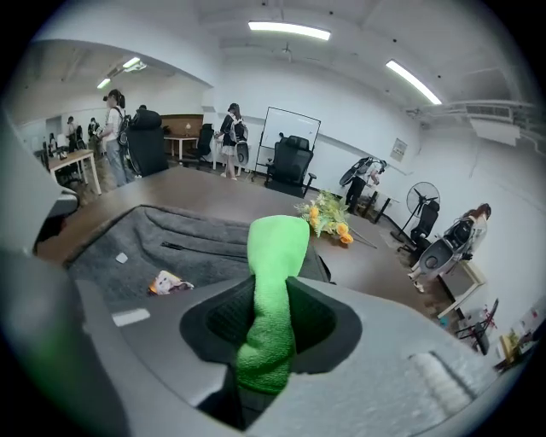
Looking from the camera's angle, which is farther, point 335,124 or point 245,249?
point 335,124

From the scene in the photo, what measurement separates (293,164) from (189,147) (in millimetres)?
3259

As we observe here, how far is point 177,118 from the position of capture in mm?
2815

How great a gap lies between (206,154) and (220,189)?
10.926 feet

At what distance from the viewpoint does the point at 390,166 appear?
2670mm

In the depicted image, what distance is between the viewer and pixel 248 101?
2.513 meters

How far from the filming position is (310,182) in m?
1.634

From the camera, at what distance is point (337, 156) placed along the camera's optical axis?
2892 millimetres

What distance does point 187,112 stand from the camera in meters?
2.721

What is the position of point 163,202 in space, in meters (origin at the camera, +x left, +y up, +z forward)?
(0.372, 0.036, 0.355)

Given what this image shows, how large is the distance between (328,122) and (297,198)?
3014 millimetres

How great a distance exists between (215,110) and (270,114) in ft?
5.006

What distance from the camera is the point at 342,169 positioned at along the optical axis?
3.025 meters

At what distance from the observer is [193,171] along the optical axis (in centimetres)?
65.3

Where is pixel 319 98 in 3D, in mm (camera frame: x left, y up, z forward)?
(-1035, 2622, 2278)

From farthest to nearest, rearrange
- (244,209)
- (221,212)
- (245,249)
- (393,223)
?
1. (393,223)
2. (244,209)
3. (221,212)
4. (245,249)

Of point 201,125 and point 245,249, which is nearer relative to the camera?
point 245,249

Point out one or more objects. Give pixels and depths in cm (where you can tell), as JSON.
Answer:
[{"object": "backpack", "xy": [161, 247], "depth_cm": 18.4}, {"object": "cloth", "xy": [275, 281]}]
